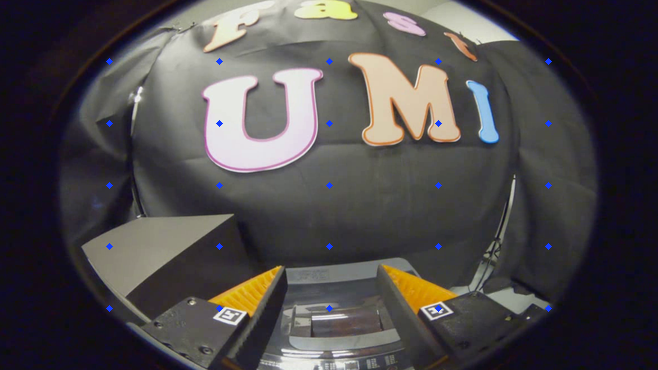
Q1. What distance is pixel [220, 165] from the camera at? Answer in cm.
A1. Somewhere near 59.3 centimetres.

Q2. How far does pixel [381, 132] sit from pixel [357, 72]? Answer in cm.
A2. It's about 31.4 centimetres.

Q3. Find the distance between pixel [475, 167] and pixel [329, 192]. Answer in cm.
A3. Around 70.5 centimetres.

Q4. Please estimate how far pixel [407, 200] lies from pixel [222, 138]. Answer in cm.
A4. roughly 74.5 centimetres

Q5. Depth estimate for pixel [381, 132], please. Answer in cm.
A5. Approximately 62.0 centimetres.

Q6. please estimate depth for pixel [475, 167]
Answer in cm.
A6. Estimated at 66.8 centimetres.

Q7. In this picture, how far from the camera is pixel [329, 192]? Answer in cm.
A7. I'd say 63.2 centimetres.

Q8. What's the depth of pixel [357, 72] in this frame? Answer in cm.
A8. Pixel [357, 72] sits about 60.4 centimetres away.

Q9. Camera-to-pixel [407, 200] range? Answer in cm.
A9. 65.4 centimetres, roughly.

